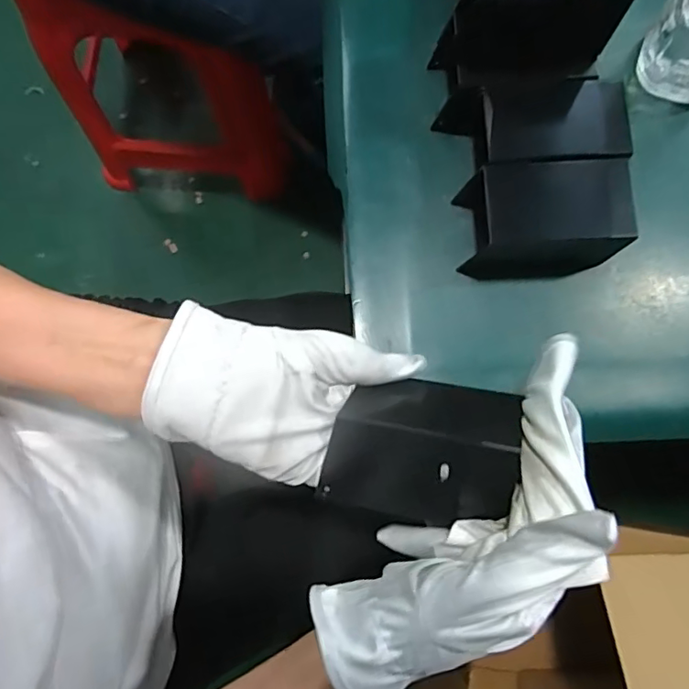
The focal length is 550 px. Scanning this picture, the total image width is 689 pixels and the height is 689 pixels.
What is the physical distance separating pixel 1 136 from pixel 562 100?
1726 millimetres

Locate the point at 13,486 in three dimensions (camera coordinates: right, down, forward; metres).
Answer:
(-0.194, 0.083, 0.321)

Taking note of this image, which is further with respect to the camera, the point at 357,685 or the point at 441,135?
the point at 441,135

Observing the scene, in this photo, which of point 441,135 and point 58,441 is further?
point 441,135

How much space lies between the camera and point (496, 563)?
0.778 feet

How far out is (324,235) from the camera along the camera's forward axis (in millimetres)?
1162

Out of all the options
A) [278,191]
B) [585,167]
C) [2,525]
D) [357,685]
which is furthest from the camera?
[278,191]

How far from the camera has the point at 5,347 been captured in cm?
30.5

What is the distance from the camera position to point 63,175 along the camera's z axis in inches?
47.53

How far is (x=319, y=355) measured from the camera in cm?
29.3

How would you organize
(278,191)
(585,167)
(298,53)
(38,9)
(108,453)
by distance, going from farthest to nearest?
1. (278,191)
2. (38,9)
3. (298,53)
4. (108,453)
5. (585,167)

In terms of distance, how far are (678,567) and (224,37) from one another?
708 mm

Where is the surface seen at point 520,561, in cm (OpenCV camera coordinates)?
(7.5, 9.2, 23.2)

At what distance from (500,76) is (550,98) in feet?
0.12

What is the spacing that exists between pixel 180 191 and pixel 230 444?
102.0cm

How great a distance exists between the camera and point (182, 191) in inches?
46.65

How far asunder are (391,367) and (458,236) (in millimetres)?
147

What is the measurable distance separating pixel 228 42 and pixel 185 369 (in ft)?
1.65

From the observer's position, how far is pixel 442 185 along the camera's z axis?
1.341 ft

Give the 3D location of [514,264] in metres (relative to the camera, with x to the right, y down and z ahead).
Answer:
(0.120, -0.056, 0.386)

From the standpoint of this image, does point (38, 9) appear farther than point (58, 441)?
Yes

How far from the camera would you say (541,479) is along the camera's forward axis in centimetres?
25.2

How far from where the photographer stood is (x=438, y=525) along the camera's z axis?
293mm
